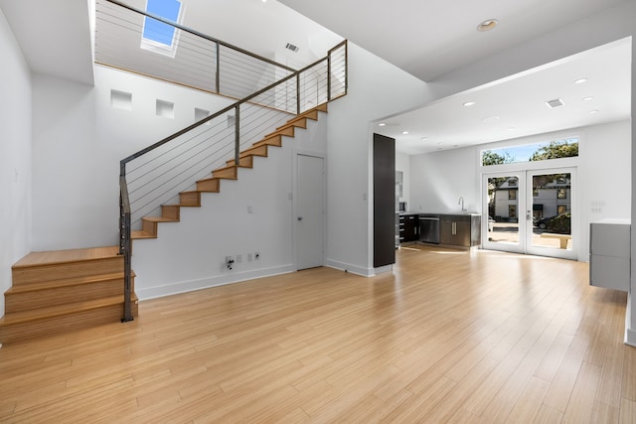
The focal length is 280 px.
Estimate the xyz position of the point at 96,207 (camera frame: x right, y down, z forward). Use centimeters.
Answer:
(-297, -7, 378)

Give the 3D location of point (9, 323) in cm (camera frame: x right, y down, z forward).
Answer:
(-249, 90, 227)

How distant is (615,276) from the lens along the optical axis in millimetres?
3250

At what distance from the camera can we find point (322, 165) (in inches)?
205

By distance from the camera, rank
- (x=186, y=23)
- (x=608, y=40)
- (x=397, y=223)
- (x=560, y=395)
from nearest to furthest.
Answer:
(x=560, y=395) → (x=608, y=40) → (x=186, y=23) → (x=397, y=223)

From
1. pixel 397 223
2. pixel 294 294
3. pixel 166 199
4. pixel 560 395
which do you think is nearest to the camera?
pixel 560 395

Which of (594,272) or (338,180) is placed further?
(338,180)

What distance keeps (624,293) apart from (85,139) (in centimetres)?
734

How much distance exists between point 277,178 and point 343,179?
116 centimetres

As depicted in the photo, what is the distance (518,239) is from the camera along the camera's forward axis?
6613 mm

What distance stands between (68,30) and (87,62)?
67cm

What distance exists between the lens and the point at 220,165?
4.75 meters

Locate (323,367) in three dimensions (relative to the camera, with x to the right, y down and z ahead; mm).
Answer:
(38, 1091, 1967)

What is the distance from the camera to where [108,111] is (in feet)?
12.6

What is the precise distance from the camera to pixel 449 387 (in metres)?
1.74

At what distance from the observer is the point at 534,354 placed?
214cm

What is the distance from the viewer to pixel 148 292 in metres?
3.37

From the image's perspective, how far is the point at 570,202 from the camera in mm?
5770

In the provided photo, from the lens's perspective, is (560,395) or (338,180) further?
(338,180)

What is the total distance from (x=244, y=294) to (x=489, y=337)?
2.67 m

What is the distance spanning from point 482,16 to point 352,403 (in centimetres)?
300

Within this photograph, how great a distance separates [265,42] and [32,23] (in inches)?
171

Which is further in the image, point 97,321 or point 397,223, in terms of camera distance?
point 397,223
